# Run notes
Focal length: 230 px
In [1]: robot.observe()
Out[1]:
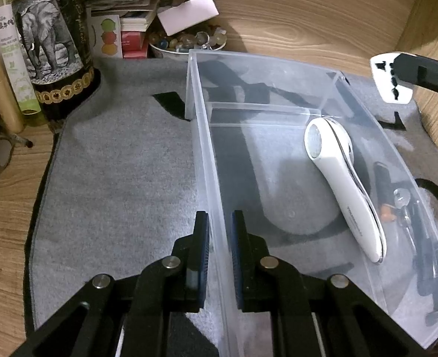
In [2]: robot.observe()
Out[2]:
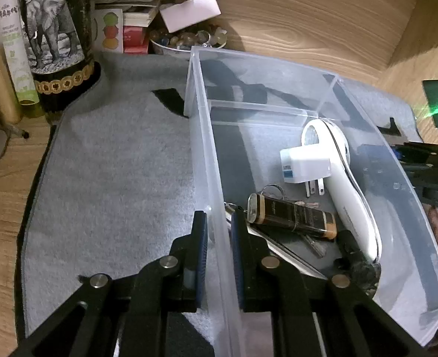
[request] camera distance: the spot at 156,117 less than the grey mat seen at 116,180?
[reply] No
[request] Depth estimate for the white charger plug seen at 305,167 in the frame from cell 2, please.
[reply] 173 millimetres
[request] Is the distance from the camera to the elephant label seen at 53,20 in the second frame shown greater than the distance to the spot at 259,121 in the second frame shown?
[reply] No
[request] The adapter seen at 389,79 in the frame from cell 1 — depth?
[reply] 112 millimetres
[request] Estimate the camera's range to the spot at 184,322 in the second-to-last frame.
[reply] 126 millimetres
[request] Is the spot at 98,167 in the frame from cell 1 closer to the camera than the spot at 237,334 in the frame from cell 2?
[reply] No
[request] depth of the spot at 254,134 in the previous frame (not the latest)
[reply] 229 millimetres
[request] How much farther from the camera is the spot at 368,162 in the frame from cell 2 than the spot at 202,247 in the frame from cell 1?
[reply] 86 millimetres
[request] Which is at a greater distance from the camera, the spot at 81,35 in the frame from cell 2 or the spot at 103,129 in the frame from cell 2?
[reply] The spot at 103,129 in the frame from cell 2
